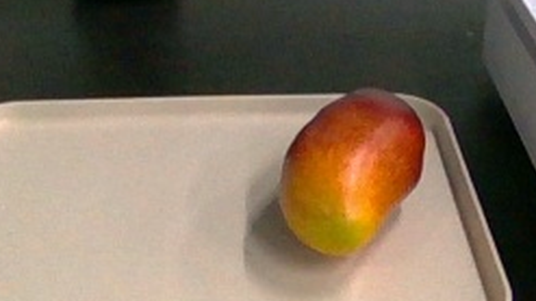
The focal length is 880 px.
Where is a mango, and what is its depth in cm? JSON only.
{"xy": [354, 161], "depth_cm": 42.3}
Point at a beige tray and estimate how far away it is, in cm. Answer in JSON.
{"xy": [118, 228], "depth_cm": 46.8}
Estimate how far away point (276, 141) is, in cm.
53.6
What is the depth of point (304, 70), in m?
0.625
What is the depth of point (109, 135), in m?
0.555
